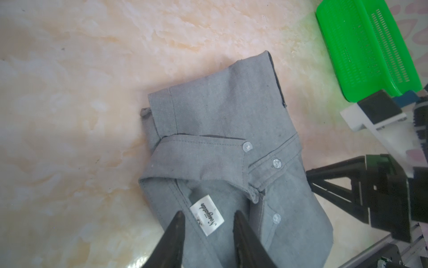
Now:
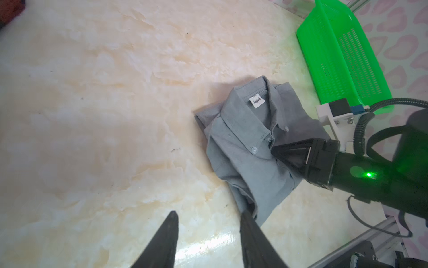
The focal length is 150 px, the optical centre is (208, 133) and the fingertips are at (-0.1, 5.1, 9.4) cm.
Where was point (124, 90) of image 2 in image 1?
[118, 46]
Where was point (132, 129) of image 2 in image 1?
[127, 93]
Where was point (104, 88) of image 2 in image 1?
[93, 40]
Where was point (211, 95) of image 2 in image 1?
[223, 65]
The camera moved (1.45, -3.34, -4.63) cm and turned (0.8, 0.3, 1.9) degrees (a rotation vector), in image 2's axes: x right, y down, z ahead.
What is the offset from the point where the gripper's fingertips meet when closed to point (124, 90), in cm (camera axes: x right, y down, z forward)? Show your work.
Match in image 1: (118, 46)
Lens distortion: small
Without the rotation = (118, 46) rotated by (-0.8, -0.3, -1.9) degrees = (115, 52)
Shift in y = 52 - 90 = -38 px
Pixels from centre = 52 - 133 = -81 px
Depth = (focal length * move down - pixels from centre * move ahead) / shift = (150 * (-3.34) - (-81) * (-4.63)) / (-38) = (-501 - 375.03) / (-38) = -876.03 / (-38) = 23.1 cm
Right of the camera ~ -12.9 cm
Down from the camera ~ -6.2 cm
Offset = (right, down, depth) - fingertips = (-12.9, -6.2, 23.1) - (-0.1, 5.1, 9.4) = (-12.8, -11.3, 13.7) cm
Between the fingers? no
